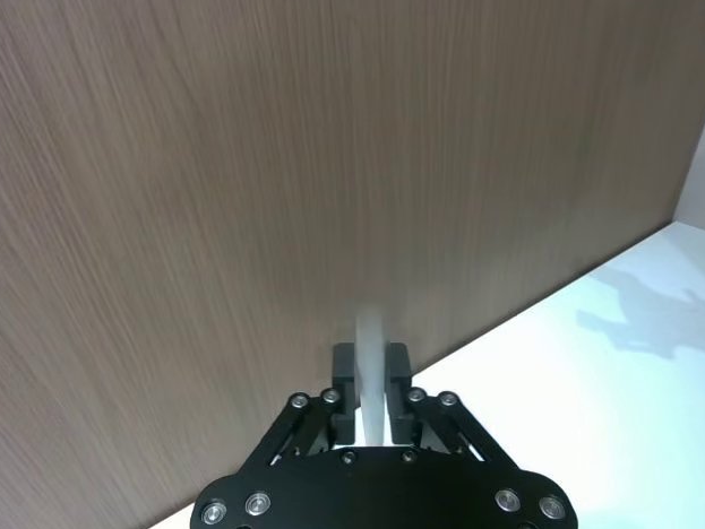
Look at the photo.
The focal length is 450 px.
The point at 634,288 appears at a camera distance of 0.560 m.
Between the point at 458,313 and the point at 653,200, the nearer to the camera turns out to be the point at 458,313.
In this photo, of the point at 590,253 and the point at 572,495, the more distant one is the point at 590,253.
The range from the camera to the point at 687,70 is 0.515 m.
Seen from the camera, the point at 422,360 lies at a depth of 0.470 m.
